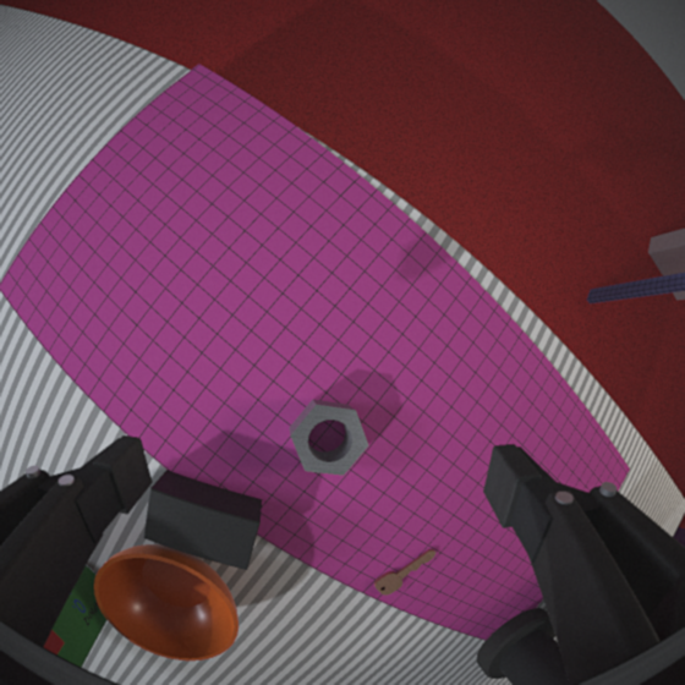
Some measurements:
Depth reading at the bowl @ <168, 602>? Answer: roughly 18.3 centimeters
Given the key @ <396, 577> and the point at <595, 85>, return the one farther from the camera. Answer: the point at <595, 85>
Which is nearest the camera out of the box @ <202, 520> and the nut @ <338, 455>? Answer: the box
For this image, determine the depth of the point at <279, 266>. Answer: roughly 20.6 centimeters
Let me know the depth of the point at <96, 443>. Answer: roughly 18.3 centimeters
